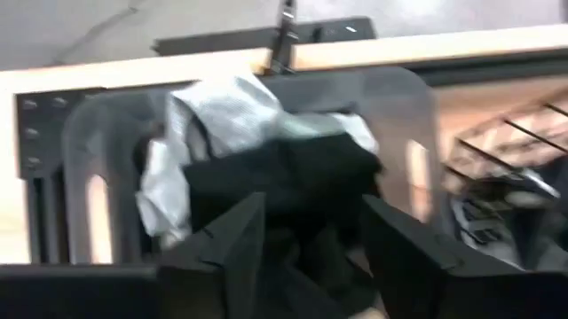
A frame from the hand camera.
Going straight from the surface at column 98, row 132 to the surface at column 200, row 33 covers 95.2 cm.
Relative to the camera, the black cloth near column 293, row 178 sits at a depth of 16.3 cm.
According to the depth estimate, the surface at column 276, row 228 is 16.5 cm from the camera.
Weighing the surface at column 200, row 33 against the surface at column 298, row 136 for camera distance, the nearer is the surface at column 298, row 136.
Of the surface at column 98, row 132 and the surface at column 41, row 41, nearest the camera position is the surface at column 98, row 132.
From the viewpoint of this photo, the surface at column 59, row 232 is 20.4 cm away.
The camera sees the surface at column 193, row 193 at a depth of 16.5 cm.
